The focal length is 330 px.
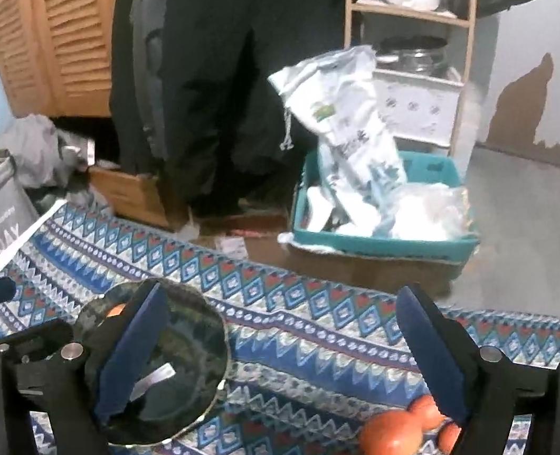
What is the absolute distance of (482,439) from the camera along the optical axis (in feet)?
0.155

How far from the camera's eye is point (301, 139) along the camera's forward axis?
0.645 meters

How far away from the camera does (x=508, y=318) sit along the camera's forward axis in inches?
14.52

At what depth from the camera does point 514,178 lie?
1.228 metres

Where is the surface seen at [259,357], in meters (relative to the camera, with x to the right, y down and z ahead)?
(-0.024, 0.155, 0.366)

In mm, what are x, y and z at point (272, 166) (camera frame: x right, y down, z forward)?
(-18, -134, 711)

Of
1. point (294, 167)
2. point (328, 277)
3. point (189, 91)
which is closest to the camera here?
point (189, 91)

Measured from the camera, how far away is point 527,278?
0.844 m

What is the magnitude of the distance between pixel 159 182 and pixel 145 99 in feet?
1.116

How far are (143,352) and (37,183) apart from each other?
3.211ft

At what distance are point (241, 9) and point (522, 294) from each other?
108.5 centimetres

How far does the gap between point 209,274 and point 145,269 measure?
11.4 cm

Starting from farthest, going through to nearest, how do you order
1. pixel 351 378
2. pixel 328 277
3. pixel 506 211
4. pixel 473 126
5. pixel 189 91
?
pixel 506 211 → pixel 473 126 → pixel 328 277 → pixel 189 91 → pixel 351 378

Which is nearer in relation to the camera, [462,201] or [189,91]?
[462,201]

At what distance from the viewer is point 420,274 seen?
0.585 m

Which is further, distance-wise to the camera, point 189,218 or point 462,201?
point 189,218

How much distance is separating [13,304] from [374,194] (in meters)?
0.696

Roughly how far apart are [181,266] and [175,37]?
404mm

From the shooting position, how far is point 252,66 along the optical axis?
574 mm

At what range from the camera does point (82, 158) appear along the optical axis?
0.933 meters

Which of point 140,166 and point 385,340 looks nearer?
point 385,340

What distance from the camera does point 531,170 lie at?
1267 millimetres

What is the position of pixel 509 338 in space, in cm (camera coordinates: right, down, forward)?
(31.6, 16.1, 35.1)
